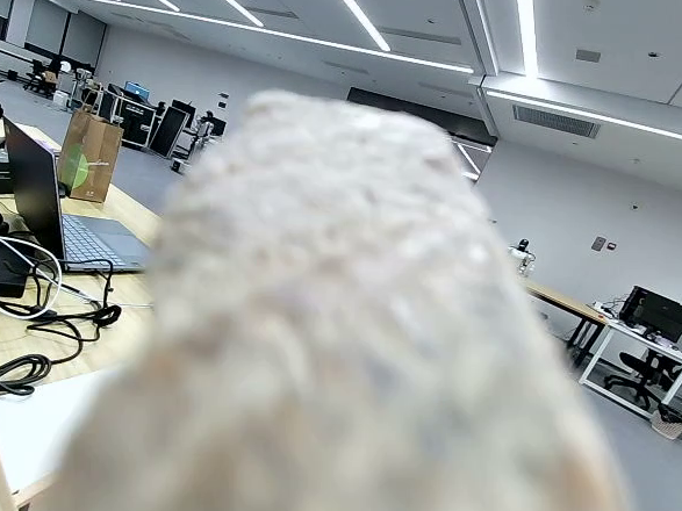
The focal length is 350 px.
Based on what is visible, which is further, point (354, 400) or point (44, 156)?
point (44, 156)

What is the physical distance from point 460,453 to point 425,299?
3.3 cm

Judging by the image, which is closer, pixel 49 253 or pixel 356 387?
pixel 356 387

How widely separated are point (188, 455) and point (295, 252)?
50 millimetres

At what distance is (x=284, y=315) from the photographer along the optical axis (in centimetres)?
8.7

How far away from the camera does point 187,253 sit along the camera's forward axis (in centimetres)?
10.1

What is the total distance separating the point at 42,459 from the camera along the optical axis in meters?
0.36

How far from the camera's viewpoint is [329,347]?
82 mm

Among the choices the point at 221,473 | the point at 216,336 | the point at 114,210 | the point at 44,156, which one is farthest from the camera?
the point at 114,210

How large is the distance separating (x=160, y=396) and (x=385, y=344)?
0.165 ft

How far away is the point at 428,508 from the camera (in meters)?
0.07

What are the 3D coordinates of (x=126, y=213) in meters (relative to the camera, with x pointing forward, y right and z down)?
(1.201, -0.733, -0.144)

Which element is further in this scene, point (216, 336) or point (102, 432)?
point (216, 336)

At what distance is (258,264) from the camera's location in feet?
0.31

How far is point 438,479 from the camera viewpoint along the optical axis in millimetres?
66

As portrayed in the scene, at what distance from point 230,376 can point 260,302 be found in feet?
0.06

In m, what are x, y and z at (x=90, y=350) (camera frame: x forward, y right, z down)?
(0.550, -0.393, 0.149)

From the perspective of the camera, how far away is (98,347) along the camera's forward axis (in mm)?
562

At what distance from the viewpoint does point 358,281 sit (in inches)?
3.52

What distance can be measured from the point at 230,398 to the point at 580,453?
0.231 ft

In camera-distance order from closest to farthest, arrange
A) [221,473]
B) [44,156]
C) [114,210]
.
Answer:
[221,473], [44,156], [114,210]

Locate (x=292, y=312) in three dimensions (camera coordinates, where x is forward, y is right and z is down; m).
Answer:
(0.087, -0.012, 0.014)

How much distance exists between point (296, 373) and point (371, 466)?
24 mm
